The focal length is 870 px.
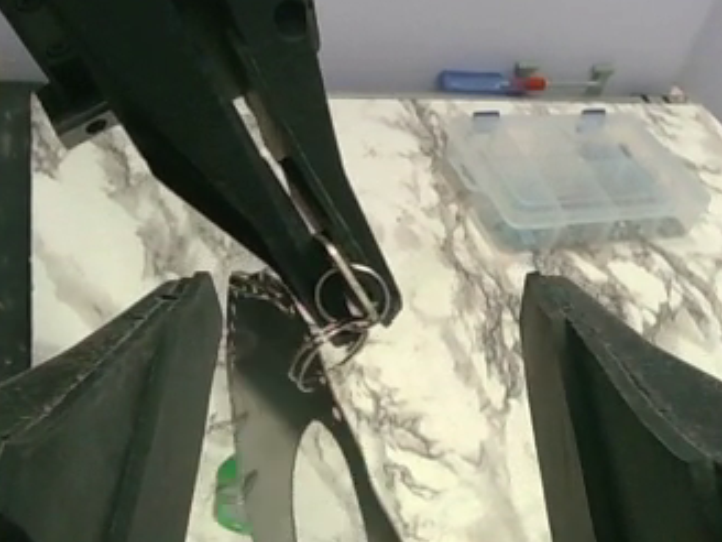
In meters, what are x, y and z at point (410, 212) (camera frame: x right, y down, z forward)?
(0.041, -0.048, 0.699)

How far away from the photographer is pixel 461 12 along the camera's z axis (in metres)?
0.850

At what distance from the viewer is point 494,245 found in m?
0.689

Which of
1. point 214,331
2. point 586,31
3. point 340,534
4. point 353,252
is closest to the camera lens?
point 214,331

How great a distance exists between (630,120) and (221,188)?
69.3 centimetres

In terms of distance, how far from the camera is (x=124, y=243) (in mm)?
612

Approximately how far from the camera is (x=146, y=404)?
112mm

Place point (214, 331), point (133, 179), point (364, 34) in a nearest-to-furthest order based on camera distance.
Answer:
point (214, 331) → point (133, 179) → point (364, 34)

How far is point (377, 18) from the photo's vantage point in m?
0.828

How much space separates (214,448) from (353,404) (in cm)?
9.0

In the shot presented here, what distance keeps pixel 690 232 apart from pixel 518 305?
0.218m

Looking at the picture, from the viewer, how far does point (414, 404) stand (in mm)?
556

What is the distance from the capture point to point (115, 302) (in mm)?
569

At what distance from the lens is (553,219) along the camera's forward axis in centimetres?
67.2

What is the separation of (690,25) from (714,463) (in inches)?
38.75

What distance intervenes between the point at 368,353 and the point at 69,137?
369 millimetres

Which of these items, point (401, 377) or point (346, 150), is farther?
point (346, 150)

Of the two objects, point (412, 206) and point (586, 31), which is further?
point (586, 31)

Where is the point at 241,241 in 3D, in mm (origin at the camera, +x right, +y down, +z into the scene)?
(-31, -8, 226)

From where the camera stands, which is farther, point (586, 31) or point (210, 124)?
point (586, 31)

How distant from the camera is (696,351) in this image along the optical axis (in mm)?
647

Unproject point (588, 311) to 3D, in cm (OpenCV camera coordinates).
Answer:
(3.2, 0.6, 12.0)

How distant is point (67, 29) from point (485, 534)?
40.3 cm
